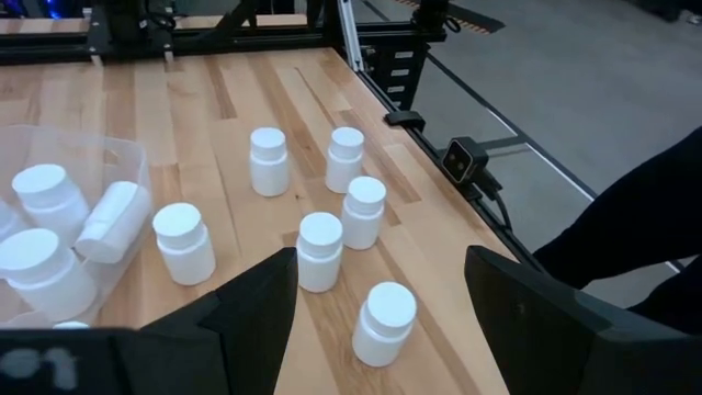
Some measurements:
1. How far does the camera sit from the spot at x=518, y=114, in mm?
2423 mm
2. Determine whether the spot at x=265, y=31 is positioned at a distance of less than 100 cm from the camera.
yes
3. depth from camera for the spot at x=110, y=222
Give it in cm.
30.6 cm
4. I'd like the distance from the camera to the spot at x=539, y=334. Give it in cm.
7.1 cm
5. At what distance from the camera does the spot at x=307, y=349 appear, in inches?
11.5 in
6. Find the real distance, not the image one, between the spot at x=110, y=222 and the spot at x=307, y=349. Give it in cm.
20.3 cm
